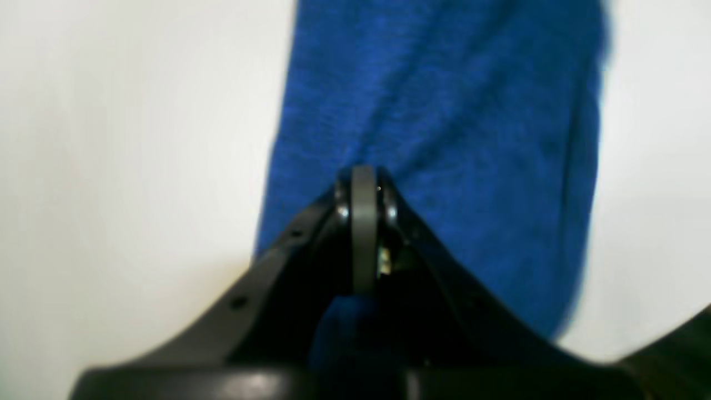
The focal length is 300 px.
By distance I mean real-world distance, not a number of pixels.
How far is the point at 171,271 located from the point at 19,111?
0.335 feet

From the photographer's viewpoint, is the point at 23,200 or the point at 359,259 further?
the point at 23,200

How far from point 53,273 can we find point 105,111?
84 millimetres

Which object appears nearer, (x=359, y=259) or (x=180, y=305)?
(x=359, y=259)

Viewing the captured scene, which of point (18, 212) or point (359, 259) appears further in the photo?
point (18, 212)

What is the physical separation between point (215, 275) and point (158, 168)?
5.3cm

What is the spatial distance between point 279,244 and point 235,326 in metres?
0.029

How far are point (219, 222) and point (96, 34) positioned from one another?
93 millimetres

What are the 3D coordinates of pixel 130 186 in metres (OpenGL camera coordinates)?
(-0.102, 0.007, -0.132)

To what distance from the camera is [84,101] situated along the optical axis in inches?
5.07

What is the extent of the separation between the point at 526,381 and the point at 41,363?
22.7 cm

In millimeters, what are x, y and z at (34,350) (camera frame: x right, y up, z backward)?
(-169, -76, -152)

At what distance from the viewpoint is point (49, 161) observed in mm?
136

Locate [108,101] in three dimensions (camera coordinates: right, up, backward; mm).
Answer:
(-109, 44, -128)

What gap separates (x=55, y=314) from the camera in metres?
0.147

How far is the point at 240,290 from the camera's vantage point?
6.7 cm

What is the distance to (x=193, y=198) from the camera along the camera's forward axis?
0.433ft

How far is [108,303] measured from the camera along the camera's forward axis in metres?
0.141

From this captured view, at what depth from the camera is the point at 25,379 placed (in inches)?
6.10

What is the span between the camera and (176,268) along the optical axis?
137mm

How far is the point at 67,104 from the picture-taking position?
0.130m
